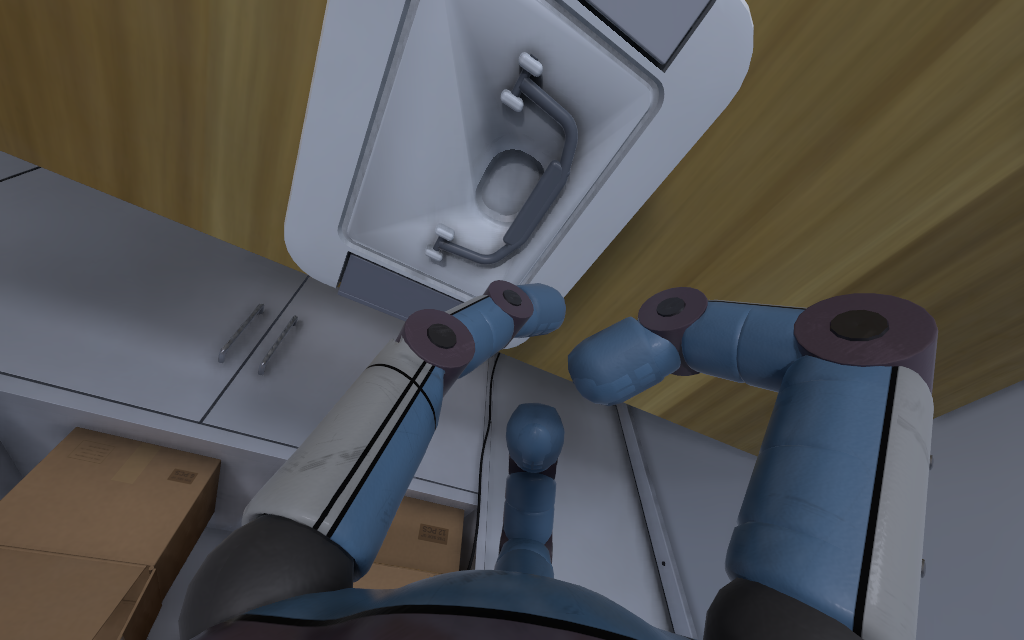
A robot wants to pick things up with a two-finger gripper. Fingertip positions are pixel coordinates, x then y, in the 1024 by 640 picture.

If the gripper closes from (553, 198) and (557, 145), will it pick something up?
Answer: No

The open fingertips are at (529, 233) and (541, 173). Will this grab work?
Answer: No

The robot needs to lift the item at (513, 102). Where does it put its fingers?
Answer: [[507, 189], [560, 219]]

